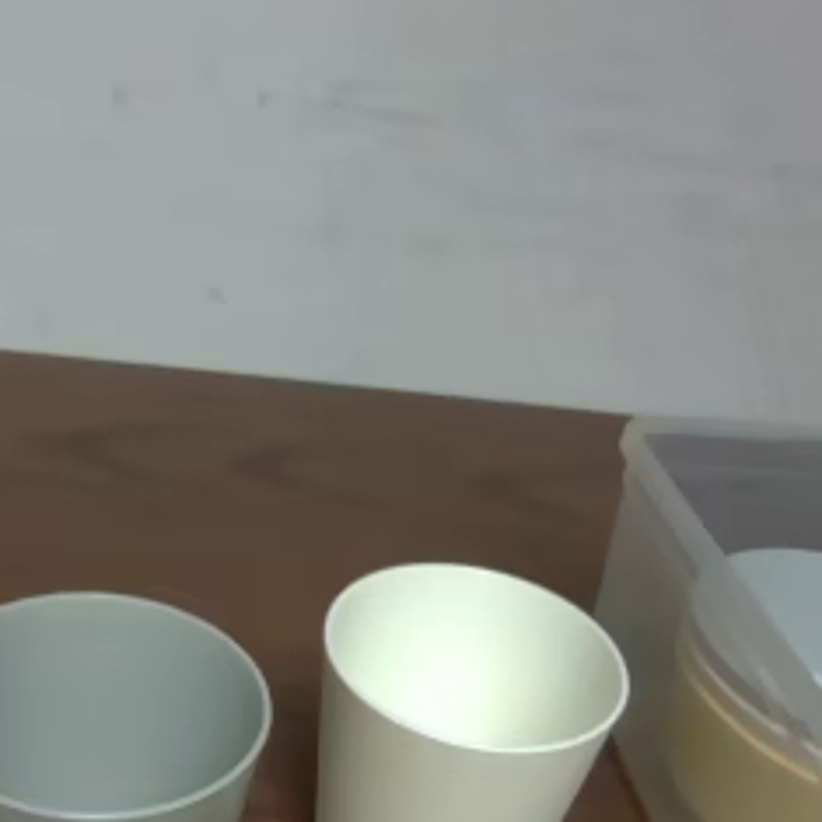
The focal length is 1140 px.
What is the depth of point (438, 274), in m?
0.578
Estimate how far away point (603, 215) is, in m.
0.564
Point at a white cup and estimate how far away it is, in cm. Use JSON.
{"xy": [473, 680], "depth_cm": 32.2}
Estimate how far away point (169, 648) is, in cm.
28.0
